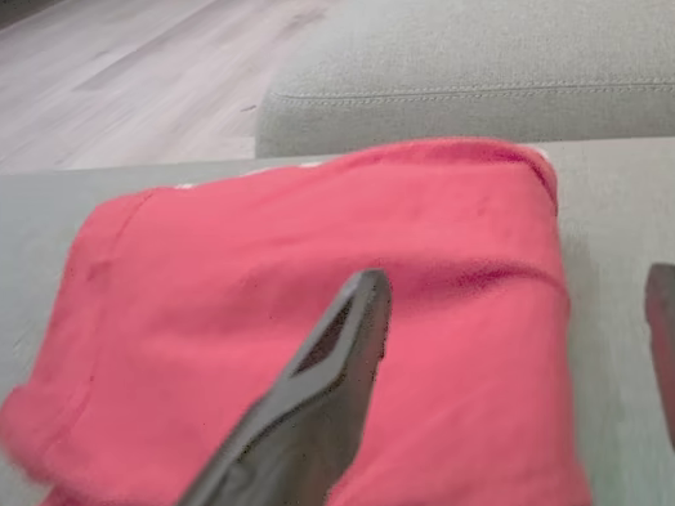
<question>how far away is the surface at <622, 93> from the camera in this shot
Use a full sentence.</question>
<answer>The z-distance from the camera to the surface at <622, 93> is 19.0 inches.</answer>
<question>Which is nearer to us in this shot, the surface at <171, 442> or the surface at <229, 65>? Use a full sentence.</question>
<answer>For the surface at <171, 442> versus the surface at <229, 65>, closer to the camera is the surface at <171, 442>.</answer>
<question>From the camera's point of view, which is nearer: the surface at <442, 457> or the surface at <31, 31>? Use a full sentence.</question>
<answer>Between the surface at <442, 457> and the surface at <31, 31>, the lens is nearest to the surface at <442, 457>.</answer>
<question>Ranking the surface at <669, 218> and the surface at <537, 430> by distance from the camera, which comes out farther? Use a full sentence.</question>
<answer>Comparing how far the surface at <669, 218> and the surface at <537, 430> are from the camera, the farther is the surface at <669, 218>.</answer>
<question>How far apart are the surface at <442, 457> and the surface at <669, 218> in real space, point to point? Use a full sentence.</question>
<answer>A straight line from the surface at <442, 457> to the surface at <669, 218> would be 7.4 inches long.</answer>
<question>Measure how far the surface at <171, 442> and the surface at <229, 65> are from each other. Use a full sentence.</question>
<answer>distance from the surface at <171, 442> to the surface at <229, 65> is roughly 67.1 inches</answer>
<question>Compute the norm of the vector from the surface at <622, 93> to the surface at <31, 31>. Use a full sentence.</question>
<answer>The actual distance between the surface at <622, 93> and the surface at <31, 31> is close to 96.7 inches.</answer>
